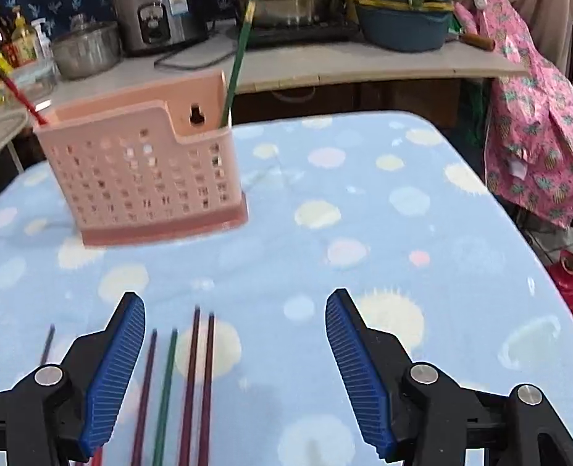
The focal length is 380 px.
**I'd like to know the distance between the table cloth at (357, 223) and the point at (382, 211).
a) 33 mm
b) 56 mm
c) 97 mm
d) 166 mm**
a

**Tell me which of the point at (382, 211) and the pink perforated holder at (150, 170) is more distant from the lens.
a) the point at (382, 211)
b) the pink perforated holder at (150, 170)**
a

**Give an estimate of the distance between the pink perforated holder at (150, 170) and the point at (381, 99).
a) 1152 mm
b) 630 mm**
b

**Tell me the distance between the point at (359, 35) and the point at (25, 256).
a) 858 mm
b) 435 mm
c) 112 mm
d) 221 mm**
a

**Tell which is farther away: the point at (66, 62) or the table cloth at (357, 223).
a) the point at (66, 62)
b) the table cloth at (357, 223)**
a

